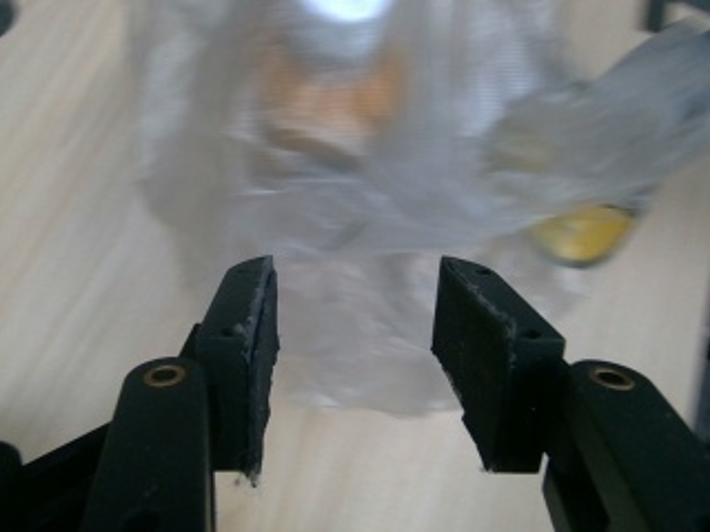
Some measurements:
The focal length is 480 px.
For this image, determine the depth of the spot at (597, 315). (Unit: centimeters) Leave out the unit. 32.0
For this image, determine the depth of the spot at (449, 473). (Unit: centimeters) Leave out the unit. 27.7
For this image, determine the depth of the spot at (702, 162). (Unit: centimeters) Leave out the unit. 36.5
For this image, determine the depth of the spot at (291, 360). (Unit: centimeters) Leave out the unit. 27.3
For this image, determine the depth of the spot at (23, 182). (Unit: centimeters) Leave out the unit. 26.9
